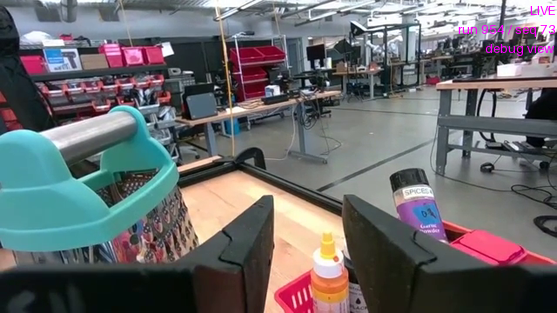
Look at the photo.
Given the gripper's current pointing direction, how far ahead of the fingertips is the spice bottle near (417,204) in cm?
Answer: 19.4 centimeters.
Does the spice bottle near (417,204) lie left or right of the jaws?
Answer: Right.
